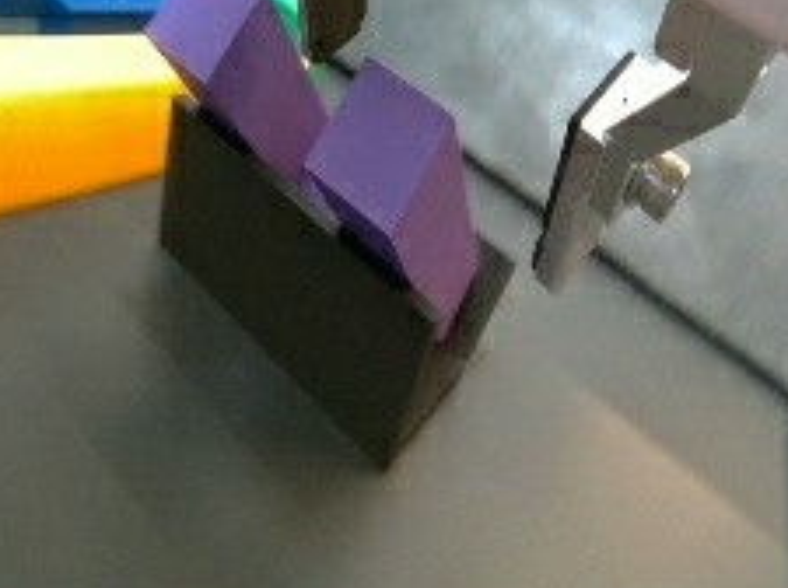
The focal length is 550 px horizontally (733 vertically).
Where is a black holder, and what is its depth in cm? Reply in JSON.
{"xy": [358, 337], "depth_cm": 17.8}
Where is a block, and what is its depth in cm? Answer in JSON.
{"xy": [390, 162], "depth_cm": 14.4}
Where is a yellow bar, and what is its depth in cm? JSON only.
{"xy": [43, 117], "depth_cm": 20.2}
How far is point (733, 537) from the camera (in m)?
0.222
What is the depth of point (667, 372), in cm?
29.6
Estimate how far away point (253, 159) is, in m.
0.190
